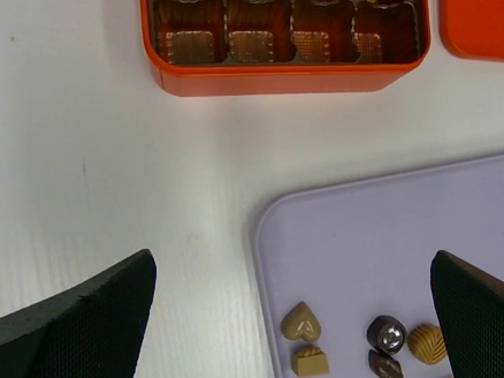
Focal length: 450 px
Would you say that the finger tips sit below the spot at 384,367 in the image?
No.
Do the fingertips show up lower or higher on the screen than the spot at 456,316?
Higher.
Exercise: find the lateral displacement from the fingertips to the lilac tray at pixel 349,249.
Right by 0.040 meters.
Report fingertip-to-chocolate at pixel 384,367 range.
0.226 meters.
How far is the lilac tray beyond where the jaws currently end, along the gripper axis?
0.115 meters.
